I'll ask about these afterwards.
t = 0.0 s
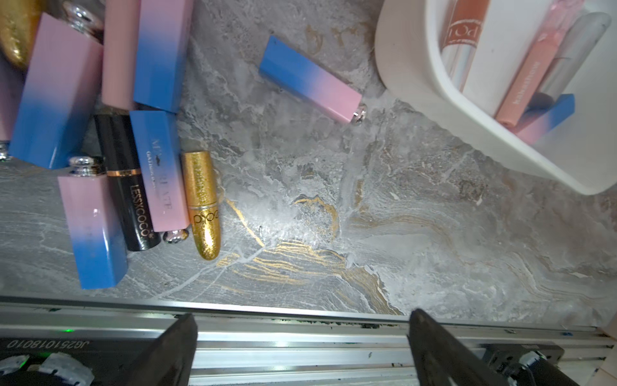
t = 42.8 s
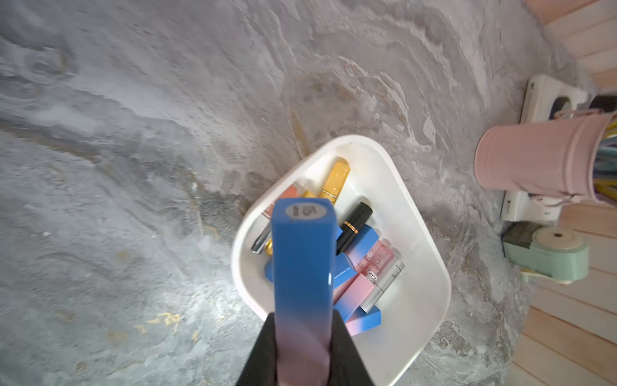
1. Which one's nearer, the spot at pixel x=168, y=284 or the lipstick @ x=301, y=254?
Going with the lipstick @ x=301, y=254.
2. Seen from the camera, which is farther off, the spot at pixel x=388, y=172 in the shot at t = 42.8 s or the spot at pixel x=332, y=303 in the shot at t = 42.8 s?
The spot at pixel x=388, y=172 in the shot at t = 42.8 s is farther.
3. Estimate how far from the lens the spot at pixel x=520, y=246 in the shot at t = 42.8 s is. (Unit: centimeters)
Somewhere near 35.2 centimeters.
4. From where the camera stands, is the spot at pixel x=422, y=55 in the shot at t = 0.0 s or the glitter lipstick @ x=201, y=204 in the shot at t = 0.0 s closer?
The spot at pixel x=422, y=55 in the shot at t = 0.0 s is closer.
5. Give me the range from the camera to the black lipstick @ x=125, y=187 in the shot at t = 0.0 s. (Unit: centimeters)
Roughly 12.9 centimeters.
